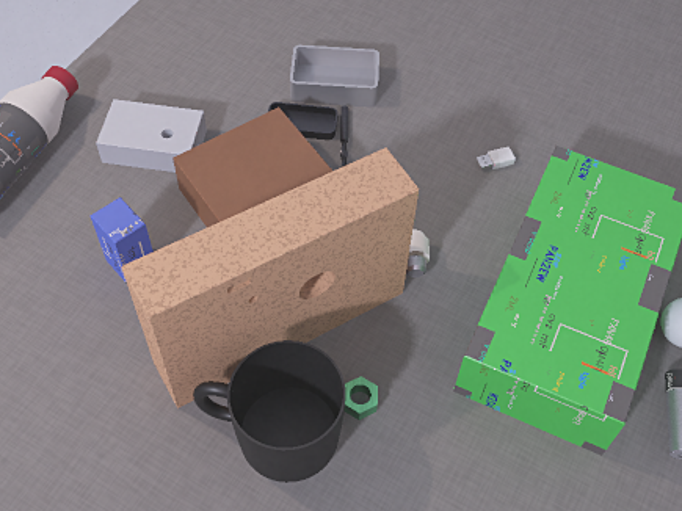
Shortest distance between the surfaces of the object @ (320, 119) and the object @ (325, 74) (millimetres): 10
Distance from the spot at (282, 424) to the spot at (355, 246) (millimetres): 145
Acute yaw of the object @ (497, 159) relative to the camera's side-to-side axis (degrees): 19
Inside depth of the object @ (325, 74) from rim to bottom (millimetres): 23
